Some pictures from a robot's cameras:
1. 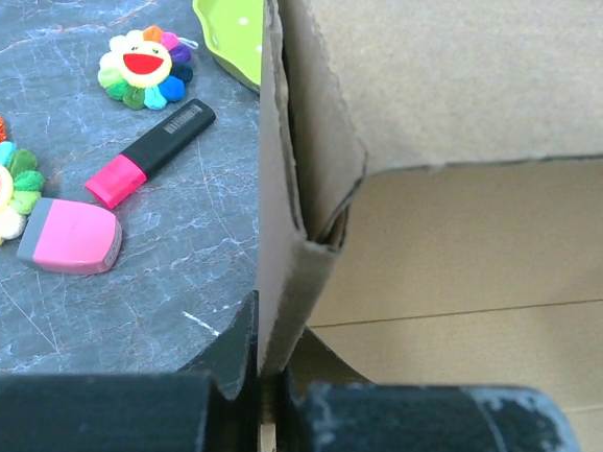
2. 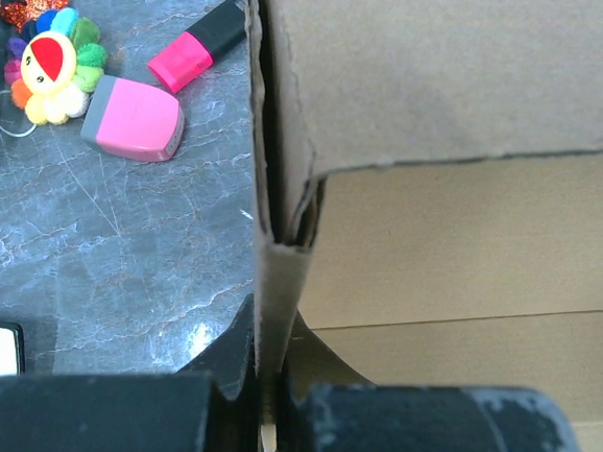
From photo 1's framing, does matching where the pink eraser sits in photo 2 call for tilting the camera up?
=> no
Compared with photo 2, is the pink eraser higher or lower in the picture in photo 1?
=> lower
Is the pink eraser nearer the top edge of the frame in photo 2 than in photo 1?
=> yes
